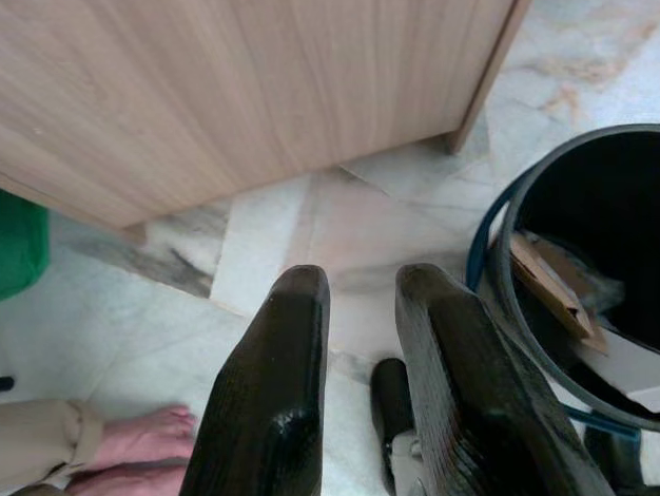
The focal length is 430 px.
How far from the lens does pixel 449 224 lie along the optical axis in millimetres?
718

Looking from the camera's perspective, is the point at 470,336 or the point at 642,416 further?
the point at 642,416

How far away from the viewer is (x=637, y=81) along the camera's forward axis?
29.85 inches

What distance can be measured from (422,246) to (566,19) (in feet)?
1.69

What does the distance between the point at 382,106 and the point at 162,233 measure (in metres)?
0.45

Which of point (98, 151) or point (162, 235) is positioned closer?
point (98, 151)

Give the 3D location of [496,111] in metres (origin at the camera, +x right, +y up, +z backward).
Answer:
(0.293, 0.240, -0.760)

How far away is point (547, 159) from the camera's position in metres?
0.43

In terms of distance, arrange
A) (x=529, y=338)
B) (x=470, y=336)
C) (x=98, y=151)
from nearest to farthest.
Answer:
1. (x=470, y=336)
2. (x=529, y=338)
3. (x=98, y=151)

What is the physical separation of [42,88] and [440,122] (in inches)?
18.94

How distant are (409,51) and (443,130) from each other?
0.769ft

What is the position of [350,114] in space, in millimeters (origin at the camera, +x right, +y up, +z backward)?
(25, 161, -526)

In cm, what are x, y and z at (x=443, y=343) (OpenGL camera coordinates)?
(1.7, -1.5, -6.6)

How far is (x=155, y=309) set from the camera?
73.5cm

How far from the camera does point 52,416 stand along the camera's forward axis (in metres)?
0.51

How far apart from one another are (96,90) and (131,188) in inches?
8.10

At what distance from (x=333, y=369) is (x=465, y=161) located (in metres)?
0.41

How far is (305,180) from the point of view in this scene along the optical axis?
757 millimetres

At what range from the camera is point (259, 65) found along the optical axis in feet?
1.29

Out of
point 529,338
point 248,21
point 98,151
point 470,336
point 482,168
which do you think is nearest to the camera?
point 470,336

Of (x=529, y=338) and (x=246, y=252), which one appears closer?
(x=529, y=338)

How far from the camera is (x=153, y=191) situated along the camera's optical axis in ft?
1.91

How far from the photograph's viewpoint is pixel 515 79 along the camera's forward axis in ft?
2.54
